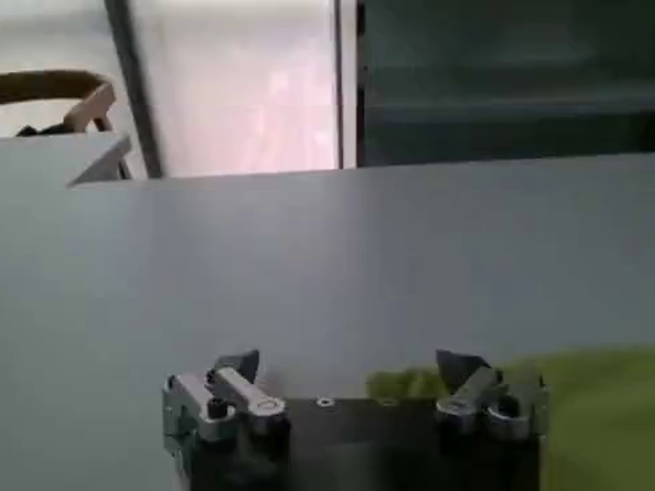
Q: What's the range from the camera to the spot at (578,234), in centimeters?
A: ~34.0 cm
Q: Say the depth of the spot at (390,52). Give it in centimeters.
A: ~125.1 cm
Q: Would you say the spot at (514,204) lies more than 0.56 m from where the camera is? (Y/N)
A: N
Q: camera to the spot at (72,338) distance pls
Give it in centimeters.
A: ~25.6 cm
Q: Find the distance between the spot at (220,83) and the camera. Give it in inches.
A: ~58.5 in
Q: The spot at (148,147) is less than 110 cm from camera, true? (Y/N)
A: N
